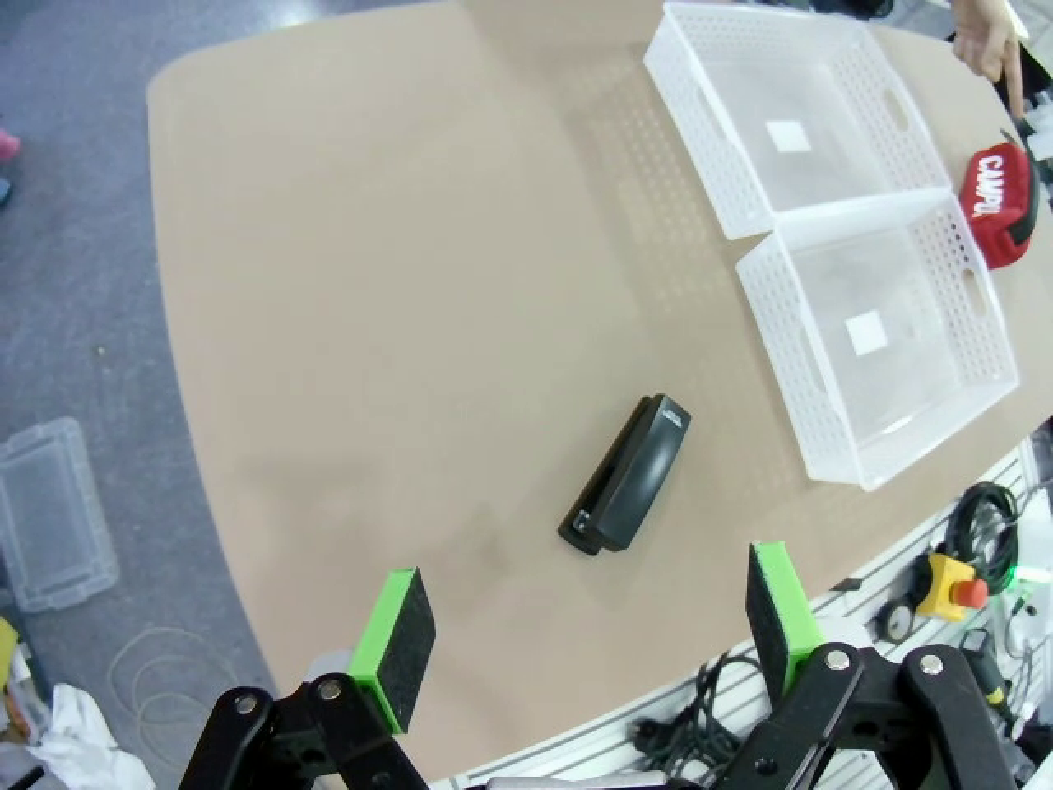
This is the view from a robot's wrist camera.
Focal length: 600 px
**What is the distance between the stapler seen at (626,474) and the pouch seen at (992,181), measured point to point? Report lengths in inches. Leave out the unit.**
26.0

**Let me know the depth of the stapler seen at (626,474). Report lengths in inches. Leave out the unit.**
14.9

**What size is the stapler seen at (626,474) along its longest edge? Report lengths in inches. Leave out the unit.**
4.7

